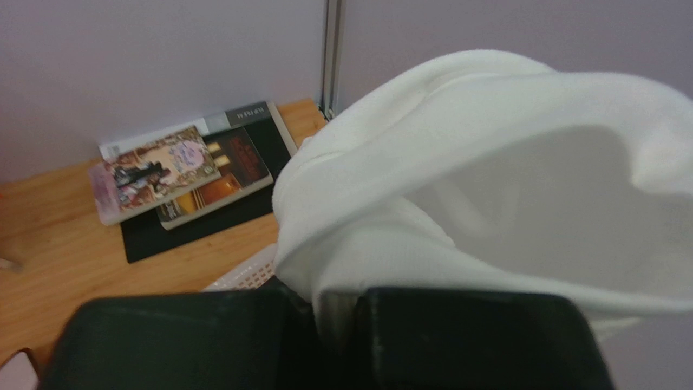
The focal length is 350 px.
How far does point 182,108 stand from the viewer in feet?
2.164

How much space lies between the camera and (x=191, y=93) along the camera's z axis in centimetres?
64.5

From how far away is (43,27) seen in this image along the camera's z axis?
1.516 feet

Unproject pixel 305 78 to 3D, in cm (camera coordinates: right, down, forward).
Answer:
(-7.8, -24.5, 74.2)

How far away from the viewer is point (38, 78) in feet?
1.664

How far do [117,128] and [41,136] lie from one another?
0.110m

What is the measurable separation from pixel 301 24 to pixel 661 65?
539 millimetres

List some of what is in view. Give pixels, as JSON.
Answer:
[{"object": "white t-shirt", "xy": [488, 162]}]

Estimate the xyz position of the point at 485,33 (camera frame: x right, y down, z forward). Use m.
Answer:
(0.151, -0.169, 0.365)

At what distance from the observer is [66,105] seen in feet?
1.824

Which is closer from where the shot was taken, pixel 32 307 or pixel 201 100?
pixel 32 307

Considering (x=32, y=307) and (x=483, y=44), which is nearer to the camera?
(x=483, y=44)

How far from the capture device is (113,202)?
575 millimetres

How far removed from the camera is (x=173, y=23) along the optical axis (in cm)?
53.3

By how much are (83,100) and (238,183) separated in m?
0.278

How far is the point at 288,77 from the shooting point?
0.718 metres

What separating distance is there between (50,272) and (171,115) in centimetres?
32.5

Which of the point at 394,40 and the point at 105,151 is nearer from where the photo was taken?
the point at 394,40
